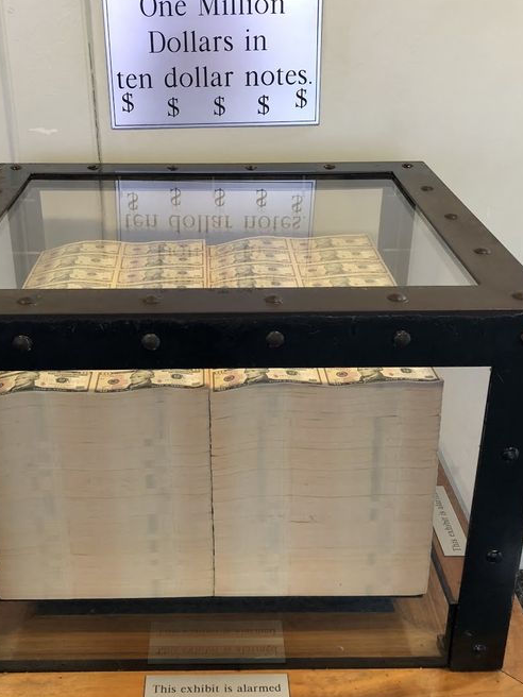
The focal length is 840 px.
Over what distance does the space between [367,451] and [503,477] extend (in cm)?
11

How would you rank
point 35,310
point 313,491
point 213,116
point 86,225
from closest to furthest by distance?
1. point 35,310
2. point 313,491
3. point 86,225
4. point 213,116

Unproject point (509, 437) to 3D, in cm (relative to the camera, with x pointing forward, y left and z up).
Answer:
(67, -19, -7)

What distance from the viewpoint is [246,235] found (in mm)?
901

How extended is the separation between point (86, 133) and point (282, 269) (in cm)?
47

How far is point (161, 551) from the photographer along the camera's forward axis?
77cm

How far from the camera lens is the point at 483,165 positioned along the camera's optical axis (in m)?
1.17

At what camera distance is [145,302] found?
0.62 meters

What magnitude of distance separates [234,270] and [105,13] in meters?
0.49

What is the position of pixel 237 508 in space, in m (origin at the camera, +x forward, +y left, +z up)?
(0.76, 0.02, -0.14)

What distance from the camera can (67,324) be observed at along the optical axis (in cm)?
60

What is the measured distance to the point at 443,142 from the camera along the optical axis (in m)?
1.15

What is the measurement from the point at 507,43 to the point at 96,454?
771mm

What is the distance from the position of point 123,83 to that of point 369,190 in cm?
35

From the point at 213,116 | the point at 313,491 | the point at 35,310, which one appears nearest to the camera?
the point at 35,310

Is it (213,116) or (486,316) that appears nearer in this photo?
(486,316)

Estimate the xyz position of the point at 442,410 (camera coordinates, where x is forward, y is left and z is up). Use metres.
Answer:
(0.72, -0.15, -0.05)

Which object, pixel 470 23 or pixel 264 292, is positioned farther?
pixel 470 23

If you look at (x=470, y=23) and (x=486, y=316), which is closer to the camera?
(x=486, y=316)

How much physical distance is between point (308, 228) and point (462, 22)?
1.23 feet

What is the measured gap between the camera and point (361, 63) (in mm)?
1098

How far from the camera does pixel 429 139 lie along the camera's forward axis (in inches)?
45.1

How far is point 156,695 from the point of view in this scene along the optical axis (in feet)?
2.44
